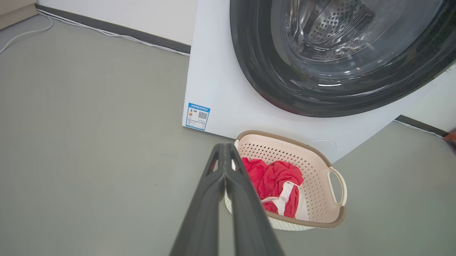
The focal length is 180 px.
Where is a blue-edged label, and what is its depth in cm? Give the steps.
Location: (198, 111)
Opposite edges: (187, 114), (207, 119)
Span in pixels = sqrt((207 - 187)^2 + (119 - 114)^2) = 21 px
Actual span ≈ 7.7 cm
Depth = focal length * actual span / span in pixels = 180 * 7.7 / 21 = 66.0 cm
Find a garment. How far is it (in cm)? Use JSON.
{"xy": [276, 178], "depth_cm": 56.4}
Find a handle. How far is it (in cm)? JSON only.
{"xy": [331, 169], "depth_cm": 52.4}
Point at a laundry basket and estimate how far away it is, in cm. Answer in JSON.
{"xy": [263, 146], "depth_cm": 60.4}
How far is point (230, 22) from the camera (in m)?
0.392
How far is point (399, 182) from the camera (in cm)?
84.7
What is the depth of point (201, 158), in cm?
64.7
